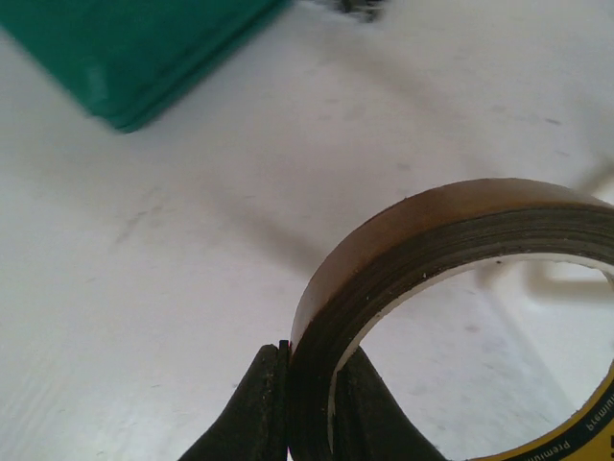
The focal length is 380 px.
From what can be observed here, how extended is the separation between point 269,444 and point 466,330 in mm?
172

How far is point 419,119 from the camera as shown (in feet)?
0.70

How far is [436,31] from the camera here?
0.22 metres

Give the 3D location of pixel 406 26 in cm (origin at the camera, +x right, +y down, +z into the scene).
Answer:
(5.5, -12.4, 22.0)

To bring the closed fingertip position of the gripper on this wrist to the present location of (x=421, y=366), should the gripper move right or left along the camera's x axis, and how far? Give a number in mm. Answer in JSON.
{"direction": "right", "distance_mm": 57}

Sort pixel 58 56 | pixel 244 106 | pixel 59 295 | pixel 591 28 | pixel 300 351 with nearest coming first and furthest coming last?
pixel 300 351
pixel 58 56
pixel 59 295
pixel 244 106
pixel 591 28

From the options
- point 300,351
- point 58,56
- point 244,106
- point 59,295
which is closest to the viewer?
point 300,351

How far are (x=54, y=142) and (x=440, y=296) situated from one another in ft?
0.70

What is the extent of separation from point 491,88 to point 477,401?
18.0 cm

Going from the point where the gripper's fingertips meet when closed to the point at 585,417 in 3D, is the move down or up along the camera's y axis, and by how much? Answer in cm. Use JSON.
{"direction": "down", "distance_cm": 2.0}

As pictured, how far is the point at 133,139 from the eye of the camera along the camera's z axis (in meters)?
0.19

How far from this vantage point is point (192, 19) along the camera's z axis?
165mm

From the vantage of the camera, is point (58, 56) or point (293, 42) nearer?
point (58, 56)

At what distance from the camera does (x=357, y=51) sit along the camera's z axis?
21.4 centimetres

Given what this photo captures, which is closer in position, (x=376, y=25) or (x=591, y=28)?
(x=376, y=25)

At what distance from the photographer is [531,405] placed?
0.667 feet

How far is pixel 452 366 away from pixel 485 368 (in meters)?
0.02

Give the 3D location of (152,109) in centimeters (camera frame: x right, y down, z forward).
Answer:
(-7.8, -6.1, 17.9)

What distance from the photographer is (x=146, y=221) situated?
0.608 ft

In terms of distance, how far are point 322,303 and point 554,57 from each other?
25.2 centimetres

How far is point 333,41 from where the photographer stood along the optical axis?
212 mm

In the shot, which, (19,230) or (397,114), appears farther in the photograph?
(397,114)

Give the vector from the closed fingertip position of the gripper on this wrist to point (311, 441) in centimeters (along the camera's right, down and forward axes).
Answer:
(-0.1, 1.2, -1.3)

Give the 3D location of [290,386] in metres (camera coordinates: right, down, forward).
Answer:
(-0.005, 0.031, 0.077)

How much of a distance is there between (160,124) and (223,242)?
0.227 feet

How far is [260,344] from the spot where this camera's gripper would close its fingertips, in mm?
97

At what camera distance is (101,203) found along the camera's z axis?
0.600ft
